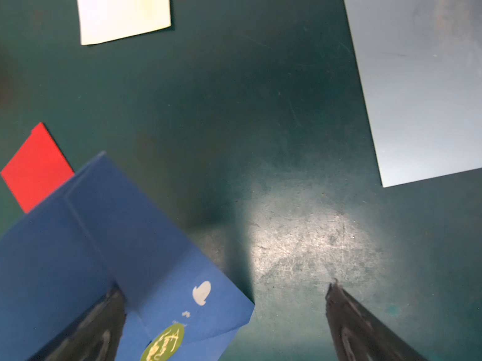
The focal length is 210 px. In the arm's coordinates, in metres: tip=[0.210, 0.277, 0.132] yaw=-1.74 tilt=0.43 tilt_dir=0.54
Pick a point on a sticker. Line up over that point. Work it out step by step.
Sticker: pixel (163, 346)
Going straight down, the gripper lands at: (256, 218)
Error right in the image ≈ -0.042 m
Error up in the image ≈ -0.049 m
Image right, in the arm's axes = (cos(yaw), sin(yaw)) = (cos(-1.74), sin(-1.74)) = (-0.168, -0.986)
Image up, in the arm's axes = (-sin(yaw), cos(yaw)) = (0.986, -0.168)
Move = error right · image right + error up · image up = -0.042 · (-0.168, -0.986) + (-0.049) · (0.986, -0.168) = (-0.041, 0.050) m
Goal = tip + move = (0.210, 0.277) + (-0.041, 0.050) = (0.169, 0.327) m
Distance to move = √((-0.041)² + 0.050²) = 0.065 m
Lined up before the move (within 0.02 m)? 0.065 ≥ 0.02, so no
